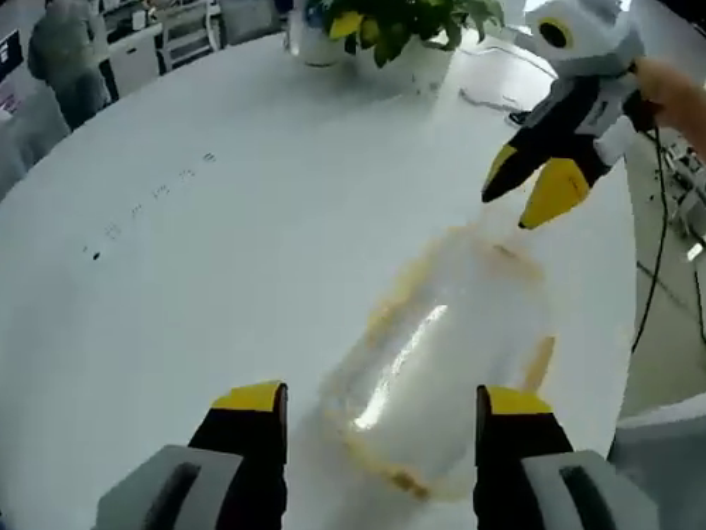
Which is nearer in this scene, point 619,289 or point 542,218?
point 542,218

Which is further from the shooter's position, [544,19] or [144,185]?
[144,185]

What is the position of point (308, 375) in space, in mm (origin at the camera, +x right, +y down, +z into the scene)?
(-37, 88, 227)

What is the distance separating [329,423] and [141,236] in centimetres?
29.8

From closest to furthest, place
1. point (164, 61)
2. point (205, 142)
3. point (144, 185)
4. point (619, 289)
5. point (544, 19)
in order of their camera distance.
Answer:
1. point (544, 19)
2. point (619, 289)
3. point (144, 185)
4. point (205, 142)
5. point (164, 61)

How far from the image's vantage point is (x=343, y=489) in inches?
6.92

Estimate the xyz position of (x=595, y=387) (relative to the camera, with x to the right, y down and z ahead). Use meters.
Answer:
(0.238, 0.131, 0.208)

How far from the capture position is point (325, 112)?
0.455 meters

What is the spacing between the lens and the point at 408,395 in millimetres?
219

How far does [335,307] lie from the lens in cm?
26.2

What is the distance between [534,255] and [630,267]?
192 mm

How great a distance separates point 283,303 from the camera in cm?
26.2

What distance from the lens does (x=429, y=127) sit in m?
0.442

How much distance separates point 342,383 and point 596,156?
0.236 m

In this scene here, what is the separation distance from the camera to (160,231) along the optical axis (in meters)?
0.304

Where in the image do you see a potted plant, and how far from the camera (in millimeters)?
(386, 0), 343 millimeters

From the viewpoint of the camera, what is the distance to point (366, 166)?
0.373 meters

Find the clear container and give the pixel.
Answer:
(434, 373)

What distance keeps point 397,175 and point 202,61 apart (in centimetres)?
79.8
